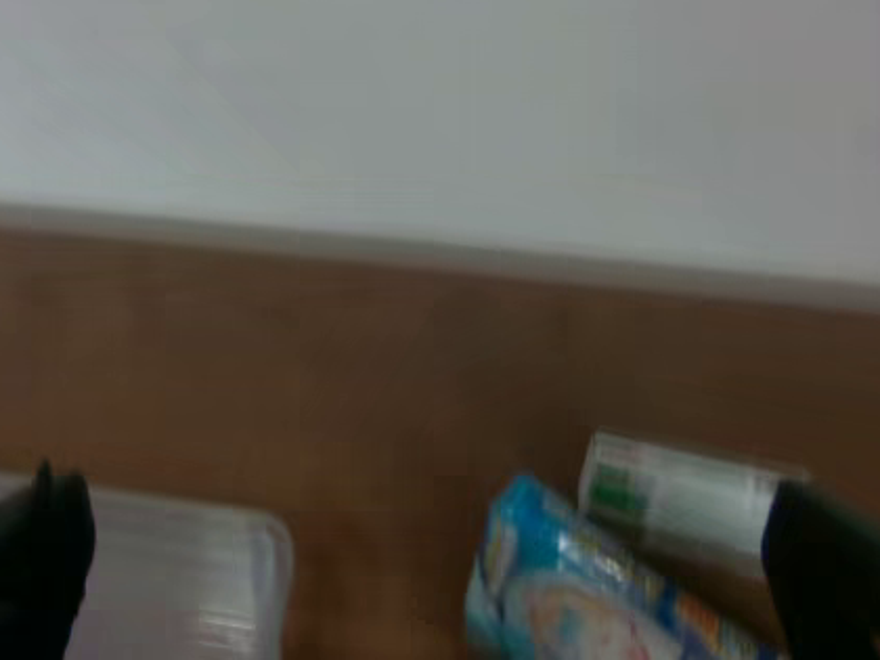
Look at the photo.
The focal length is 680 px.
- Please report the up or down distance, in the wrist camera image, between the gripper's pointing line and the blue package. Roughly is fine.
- Approximately 18 cm down.
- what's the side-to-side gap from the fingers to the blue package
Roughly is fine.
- 6 cm to the right, approximately.
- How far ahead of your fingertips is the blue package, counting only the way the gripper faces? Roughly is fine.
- 14 cm.
